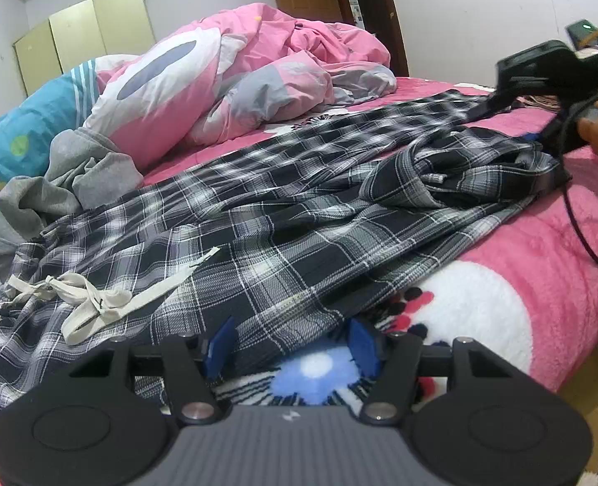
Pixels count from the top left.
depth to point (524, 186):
7.3in.
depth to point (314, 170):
13.3in.
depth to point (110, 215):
15.9in.
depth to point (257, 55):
27.9in.
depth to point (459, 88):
27.4in.
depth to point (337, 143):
17.0in.
